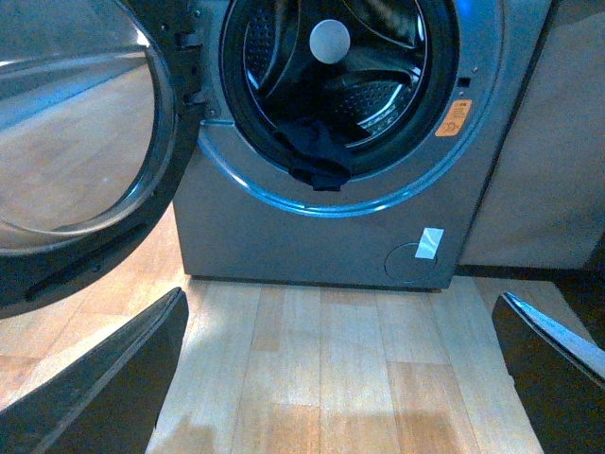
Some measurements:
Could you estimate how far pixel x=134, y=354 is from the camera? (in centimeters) 7.5cm
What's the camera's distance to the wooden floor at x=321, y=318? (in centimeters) 83.8cm
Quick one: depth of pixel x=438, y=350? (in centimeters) 78.3cm
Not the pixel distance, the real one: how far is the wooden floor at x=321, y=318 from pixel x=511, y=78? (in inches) 22.9in
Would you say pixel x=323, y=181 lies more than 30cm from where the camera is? Yes
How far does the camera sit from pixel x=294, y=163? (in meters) 0.713m
